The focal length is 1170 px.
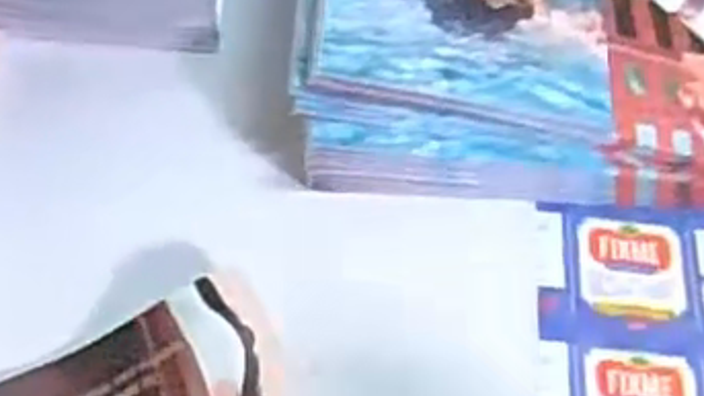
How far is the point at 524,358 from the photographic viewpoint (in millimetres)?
387

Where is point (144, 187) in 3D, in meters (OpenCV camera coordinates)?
(-0.071, -0.003, 0.397)

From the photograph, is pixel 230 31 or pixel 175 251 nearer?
pixel 175 251

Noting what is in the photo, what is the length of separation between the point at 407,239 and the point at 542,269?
47 millimetres

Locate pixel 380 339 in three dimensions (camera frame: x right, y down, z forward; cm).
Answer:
(0.9, 4.5, 38.0)

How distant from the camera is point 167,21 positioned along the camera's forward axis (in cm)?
41.0

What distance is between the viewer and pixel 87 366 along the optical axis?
36.5 centimetres

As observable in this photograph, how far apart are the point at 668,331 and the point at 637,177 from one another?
2.07 inches

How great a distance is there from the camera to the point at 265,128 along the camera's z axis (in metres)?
0.416

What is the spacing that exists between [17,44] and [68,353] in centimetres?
11.9

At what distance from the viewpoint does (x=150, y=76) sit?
0.419 metres

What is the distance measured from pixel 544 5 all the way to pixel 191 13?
12.5 cm

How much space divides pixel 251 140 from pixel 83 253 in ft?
0.240

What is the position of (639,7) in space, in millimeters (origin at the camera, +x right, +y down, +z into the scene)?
(106, -71, 438)

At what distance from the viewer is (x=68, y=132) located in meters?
0.399

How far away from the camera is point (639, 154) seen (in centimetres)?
40.7

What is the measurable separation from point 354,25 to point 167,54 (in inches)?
3.00

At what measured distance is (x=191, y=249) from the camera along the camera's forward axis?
0.387m

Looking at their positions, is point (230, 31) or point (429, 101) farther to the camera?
point (230, 31)

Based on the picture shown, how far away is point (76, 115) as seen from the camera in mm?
403
